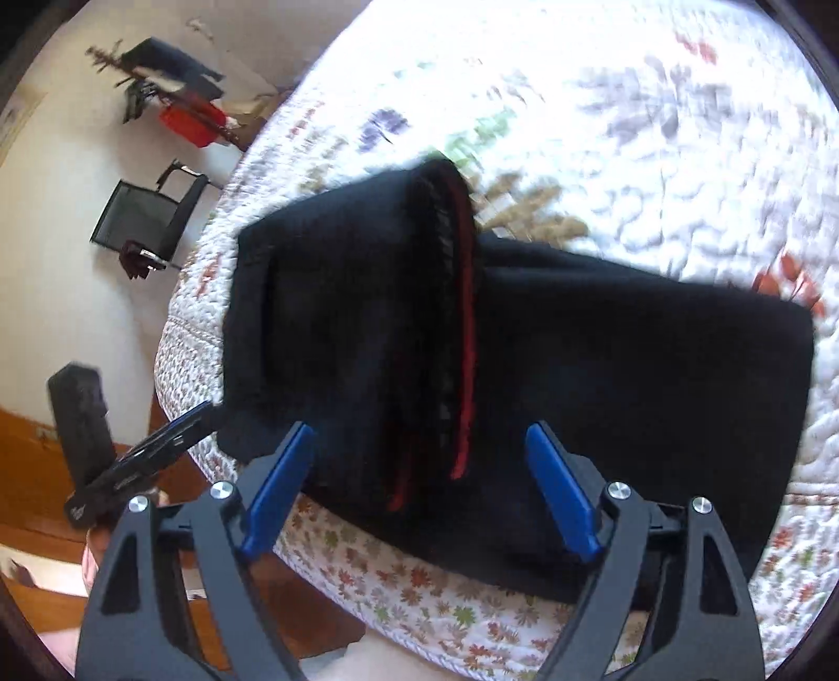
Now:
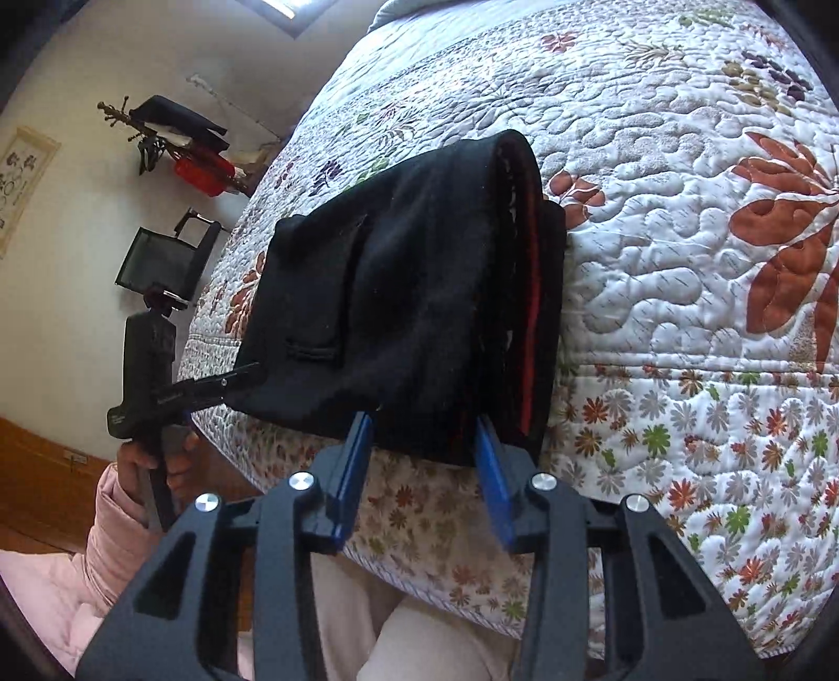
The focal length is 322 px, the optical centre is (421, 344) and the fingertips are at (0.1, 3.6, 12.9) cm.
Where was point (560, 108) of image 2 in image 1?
[756, 150]
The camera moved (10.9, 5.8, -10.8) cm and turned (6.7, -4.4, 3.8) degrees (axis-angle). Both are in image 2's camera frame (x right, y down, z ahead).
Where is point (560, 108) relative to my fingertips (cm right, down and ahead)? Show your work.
Same point in image 1: (756, 150)
Lens distortion: too large to triangulate
Depth by eye ≈ 19.2 cm
Right of the camera ≈ 11.3 cm
Down from the camera ≈ -19.2 cm
Offset = (right, down, depth) − fingertips = (11.3, -19.2, 19.2) − (0.1, 3.6, 12.9) = (11.2, -22.8, 6.3) cm
Between the fingers? no
